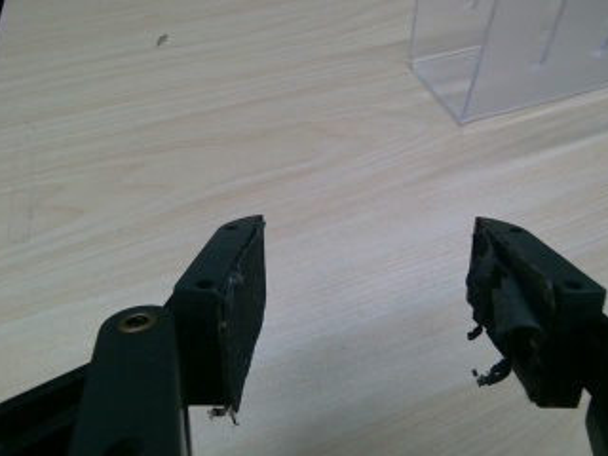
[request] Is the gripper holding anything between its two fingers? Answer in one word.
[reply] No
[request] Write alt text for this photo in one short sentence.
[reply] Black gripper fingers with worn pads reach over a pale wood-grain surface near a clear plastic object.
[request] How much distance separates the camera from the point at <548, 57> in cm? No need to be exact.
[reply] About 20 centimetres from the camera.
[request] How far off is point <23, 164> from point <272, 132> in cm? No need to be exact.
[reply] Roughly 13 centimetres.
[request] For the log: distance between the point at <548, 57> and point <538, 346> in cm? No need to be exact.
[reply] Estimated: 19 centimetres.
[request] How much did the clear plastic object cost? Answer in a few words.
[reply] Can't tell from the photo.
